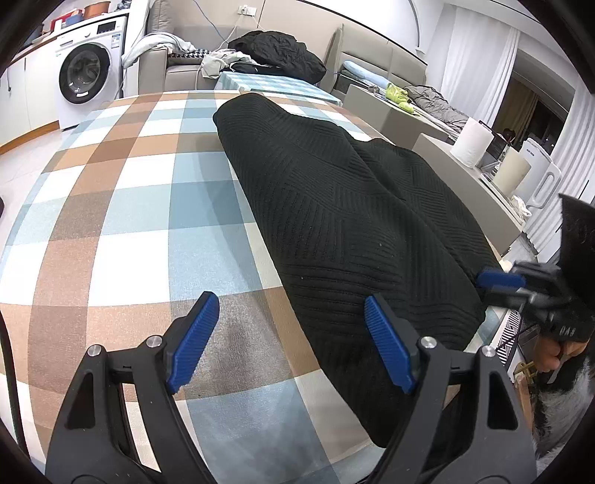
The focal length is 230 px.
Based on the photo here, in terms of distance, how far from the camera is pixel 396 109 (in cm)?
86.0

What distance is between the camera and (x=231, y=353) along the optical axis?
133 millimetres

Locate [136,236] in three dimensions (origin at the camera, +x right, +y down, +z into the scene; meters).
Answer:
(-0.139, 0.001, 0.171)

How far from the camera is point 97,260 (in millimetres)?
142

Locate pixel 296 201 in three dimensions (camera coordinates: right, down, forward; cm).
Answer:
(0.3, -2.4, 16.3)

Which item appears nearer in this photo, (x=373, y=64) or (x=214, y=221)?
(x=214, y=221)

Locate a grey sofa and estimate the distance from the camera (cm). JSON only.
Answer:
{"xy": [179, 67], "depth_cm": 126.4}

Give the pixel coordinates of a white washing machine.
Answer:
(87, 71)

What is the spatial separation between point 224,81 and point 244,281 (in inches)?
61.53

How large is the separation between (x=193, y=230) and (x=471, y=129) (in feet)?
2.40

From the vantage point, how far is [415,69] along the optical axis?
2593 millimetres

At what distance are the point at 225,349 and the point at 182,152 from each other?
0.26 metres

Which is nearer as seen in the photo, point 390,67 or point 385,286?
point 385,286

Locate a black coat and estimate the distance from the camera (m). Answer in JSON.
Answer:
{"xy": [283, 52], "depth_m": 1.459}

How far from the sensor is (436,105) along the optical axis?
2.13 meters

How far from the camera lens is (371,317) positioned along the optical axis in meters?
0.10

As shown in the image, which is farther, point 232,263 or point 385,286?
point 232,263

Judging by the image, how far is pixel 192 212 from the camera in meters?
0.21

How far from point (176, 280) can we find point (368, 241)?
142mm

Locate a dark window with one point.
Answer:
(520,112)

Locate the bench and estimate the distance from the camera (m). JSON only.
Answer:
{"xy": [123, 209], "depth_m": 0.185}

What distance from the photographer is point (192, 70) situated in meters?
1.24
